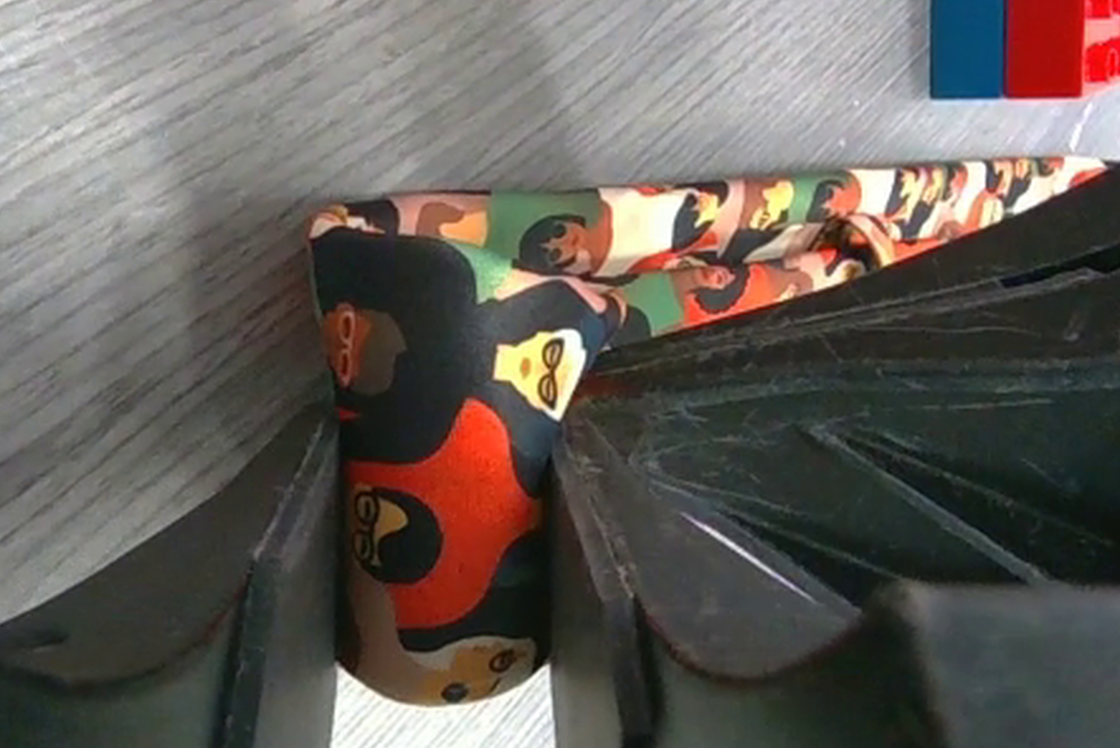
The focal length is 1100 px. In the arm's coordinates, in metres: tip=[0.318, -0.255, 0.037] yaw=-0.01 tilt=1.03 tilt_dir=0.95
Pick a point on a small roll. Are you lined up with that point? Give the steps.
Small roll: at (444, 442)
Where the gripper would land if lowered vertically: (329, 402)
Gap right in the image ~ -0.018 m (measured parallel to the ground, though from here the point appears right of the landing spot)
Gap up in the image ~ 0.005 m (measured parallel to the ground, though from here the point appears below the landing spot)
Image right, in the arm's axes = (cos(yaw), sin(yaw)) = (cos(-0.01), sin(-0.01)) = (1.000, -0.010)
Image up, in the arm's axes = (-sin(yaw), cos(yaw)) = (0.010, 1.000)
Move = gap right * image right + gap up * image up = -0.018 * (1.000, -0.010) + 0.005 * (0.010, 1.000) = (-0.018, 0.005) m
Goal = tip + move = (0.318, -0.255) + (-0.018, 0.005) = (0.300, -0.250) m
Distance to move = sqrt((-0.018)**2 + 0.005**2) = 0.019 m
Lined up (within 0.02 m)? 0.019 < 0.02, so yes
